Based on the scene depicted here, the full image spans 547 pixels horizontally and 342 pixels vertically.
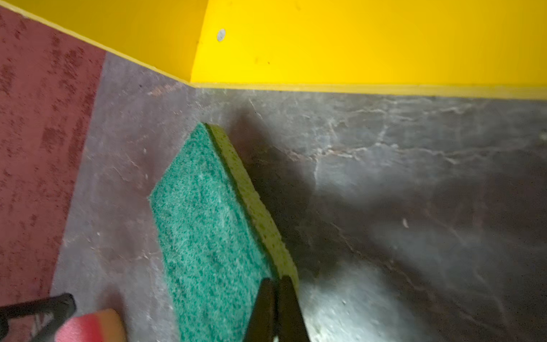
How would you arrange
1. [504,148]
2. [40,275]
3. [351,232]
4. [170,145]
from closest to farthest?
[504,148] < [351,232] < [170,145] < [40,275]

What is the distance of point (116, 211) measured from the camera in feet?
0.98

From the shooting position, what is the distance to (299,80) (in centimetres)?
13.4

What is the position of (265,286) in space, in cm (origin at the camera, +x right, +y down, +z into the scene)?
(-0.3, 3.8, 8.9)

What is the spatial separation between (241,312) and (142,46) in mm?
176

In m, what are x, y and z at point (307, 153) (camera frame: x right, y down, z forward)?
(0.020, -0.010, 0.140)

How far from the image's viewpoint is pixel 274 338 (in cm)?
7.4

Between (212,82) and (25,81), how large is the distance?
0.42 m

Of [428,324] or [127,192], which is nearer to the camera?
[428,324]

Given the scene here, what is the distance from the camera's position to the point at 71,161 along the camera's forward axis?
463mm

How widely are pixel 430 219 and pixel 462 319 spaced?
1.33 inches

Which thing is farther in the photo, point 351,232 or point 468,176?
point 351,232

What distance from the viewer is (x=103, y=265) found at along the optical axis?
11.95 inches

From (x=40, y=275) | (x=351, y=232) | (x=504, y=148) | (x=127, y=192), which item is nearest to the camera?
(x=504, y=148)

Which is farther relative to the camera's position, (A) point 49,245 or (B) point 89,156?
(A) point 49,245

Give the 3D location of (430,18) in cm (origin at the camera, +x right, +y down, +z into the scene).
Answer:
(6.4, -5.9, 9.6)

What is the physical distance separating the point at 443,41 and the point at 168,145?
22.8cm

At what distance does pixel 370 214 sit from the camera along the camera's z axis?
0.381 ft

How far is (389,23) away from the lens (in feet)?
0.34

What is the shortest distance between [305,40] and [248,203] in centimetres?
9.0

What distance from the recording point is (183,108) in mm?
230

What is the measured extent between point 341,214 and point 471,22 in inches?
3.57

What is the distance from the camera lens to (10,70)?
37.3 cm
